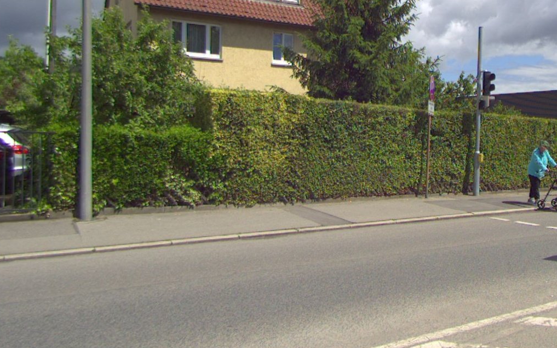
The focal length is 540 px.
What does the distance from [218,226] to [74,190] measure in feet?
8.67

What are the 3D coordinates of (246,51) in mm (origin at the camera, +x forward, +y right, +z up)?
(24385, -1387, 5299)

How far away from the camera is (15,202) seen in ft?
31.7

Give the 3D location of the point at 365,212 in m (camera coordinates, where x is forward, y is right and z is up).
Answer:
(10.05, 1.62, -0.70)

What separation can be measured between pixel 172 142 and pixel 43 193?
7.16 ft

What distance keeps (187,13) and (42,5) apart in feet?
43.0

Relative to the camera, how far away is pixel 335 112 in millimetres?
11607

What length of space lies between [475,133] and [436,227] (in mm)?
5483

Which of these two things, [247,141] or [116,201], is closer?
[116,201]

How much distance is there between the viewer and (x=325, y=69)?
1643 cm

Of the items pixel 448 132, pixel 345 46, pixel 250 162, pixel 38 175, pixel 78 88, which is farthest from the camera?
pixel 345 46

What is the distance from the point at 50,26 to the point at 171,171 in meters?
3.52

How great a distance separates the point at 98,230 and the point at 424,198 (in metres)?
6.80

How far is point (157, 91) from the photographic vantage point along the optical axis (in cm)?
1104

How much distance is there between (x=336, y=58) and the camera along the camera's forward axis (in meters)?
16.2

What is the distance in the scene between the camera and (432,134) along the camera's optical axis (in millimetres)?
12904

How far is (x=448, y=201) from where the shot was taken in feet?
38.2

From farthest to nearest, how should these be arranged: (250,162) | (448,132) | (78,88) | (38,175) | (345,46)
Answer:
(345,46), (448,132), (250,162), (38,175), (78,88)

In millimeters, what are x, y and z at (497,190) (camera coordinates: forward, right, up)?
(13576, 5747, -449)

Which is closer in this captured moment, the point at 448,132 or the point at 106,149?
the point at 106,149

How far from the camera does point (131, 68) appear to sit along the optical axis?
10.5 meters

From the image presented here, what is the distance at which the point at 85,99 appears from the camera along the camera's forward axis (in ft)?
32.9

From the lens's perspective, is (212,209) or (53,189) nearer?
(53,189)
